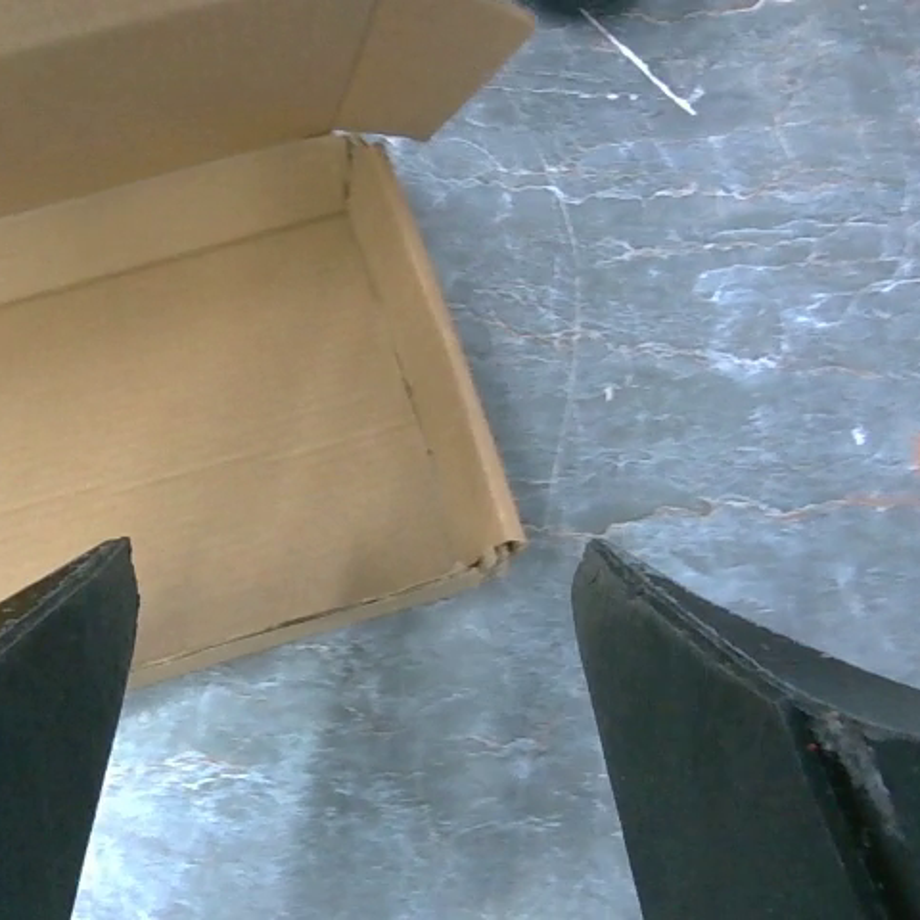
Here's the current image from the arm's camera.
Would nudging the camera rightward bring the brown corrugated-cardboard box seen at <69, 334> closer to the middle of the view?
No.
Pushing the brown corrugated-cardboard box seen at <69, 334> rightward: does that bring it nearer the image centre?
Yes.
